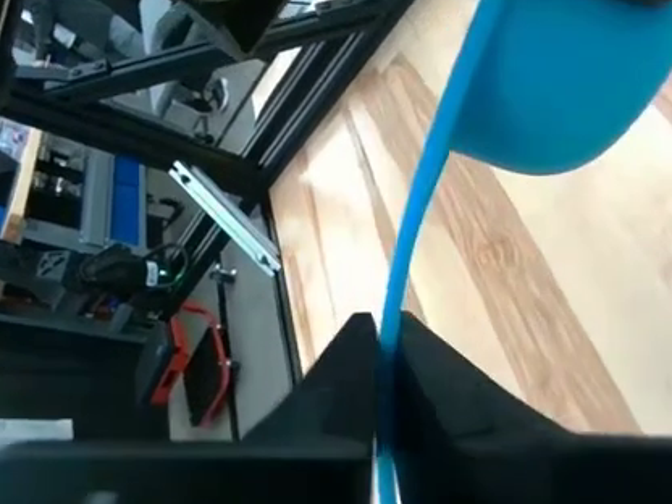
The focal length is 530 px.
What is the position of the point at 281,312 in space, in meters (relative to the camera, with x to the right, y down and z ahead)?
(-0.053, 0.059, 0.511)

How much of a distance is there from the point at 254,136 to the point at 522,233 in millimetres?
367

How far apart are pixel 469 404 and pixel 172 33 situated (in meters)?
0.860

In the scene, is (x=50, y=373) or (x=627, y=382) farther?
(x=50, y=373)

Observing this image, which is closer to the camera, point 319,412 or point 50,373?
point 319,412

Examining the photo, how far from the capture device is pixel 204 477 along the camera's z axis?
0.034 m

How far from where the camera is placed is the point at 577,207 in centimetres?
28.4

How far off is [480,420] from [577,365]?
0.748ft

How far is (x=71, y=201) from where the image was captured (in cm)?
293.9

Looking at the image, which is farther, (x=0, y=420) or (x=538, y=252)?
(x=0, y=420)

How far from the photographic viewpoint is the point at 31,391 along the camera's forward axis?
232.2 centimetres

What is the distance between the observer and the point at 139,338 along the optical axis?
2.769m

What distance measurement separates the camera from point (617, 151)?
272 mm

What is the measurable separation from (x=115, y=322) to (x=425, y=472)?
2960mm

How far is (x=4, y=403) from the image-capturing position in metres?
2.228

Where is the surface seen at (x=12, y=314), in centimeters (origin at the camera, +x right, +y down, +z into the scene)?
(-159.0, 30.5, 253.0)

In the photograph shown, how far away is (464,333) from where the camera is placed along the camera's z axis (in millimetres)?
326
